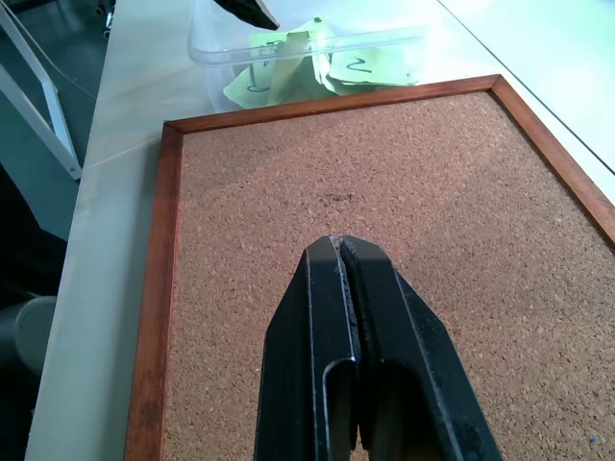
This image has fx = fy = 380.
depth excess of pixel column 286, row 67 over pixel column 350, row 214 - 0.071 m
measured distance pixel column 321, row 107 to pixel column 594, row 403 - 0.251 m
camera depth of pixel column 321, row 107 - 0.304 m
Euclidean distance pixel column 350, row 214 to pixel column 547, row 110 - 0.186 m
